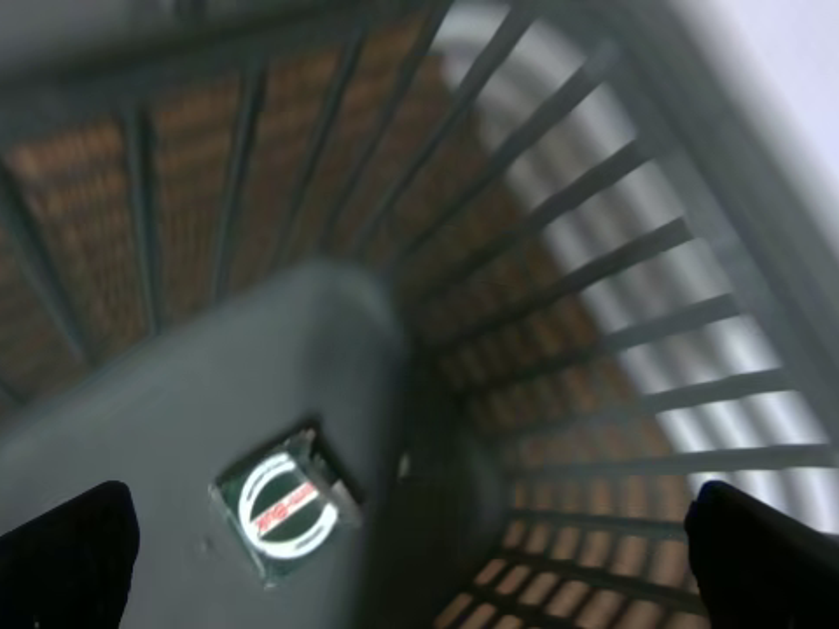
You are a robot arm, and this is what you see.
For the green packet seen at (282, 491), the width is 7 cm.
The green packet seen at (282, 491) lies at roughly 34 cm from the camera.
